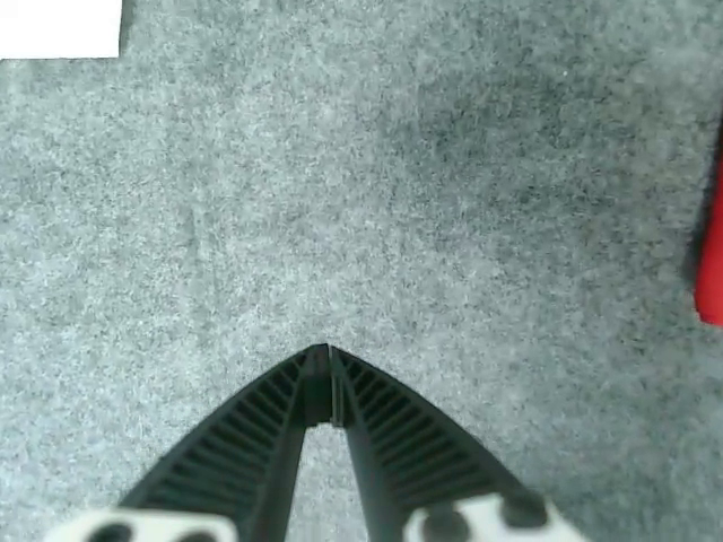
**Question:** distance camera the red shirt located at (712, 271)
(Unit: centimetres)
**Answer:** approximately 17.8 cm

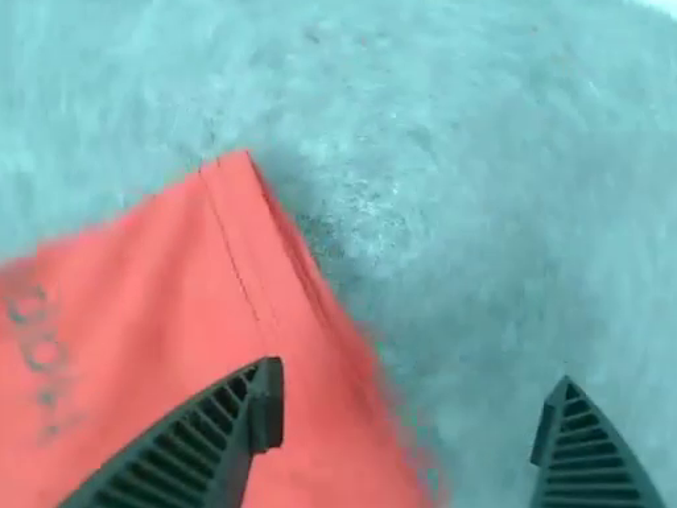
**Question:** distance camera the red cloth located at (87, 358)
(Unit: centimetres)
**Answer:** approximately 19.8 cm

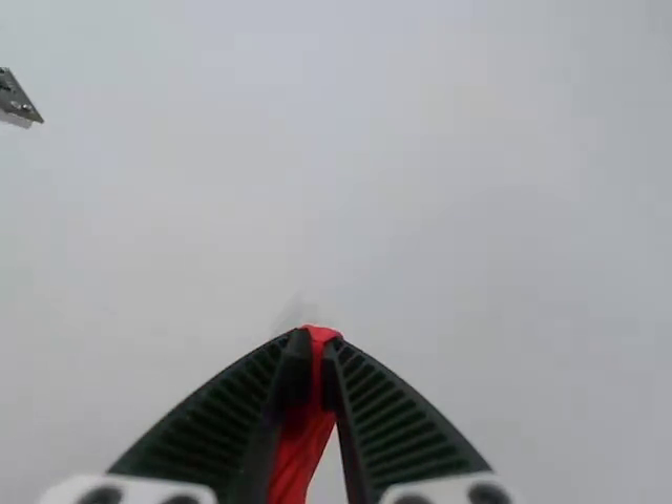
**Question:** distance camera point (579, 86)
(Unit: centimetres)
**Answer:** approximately 50.1 cm

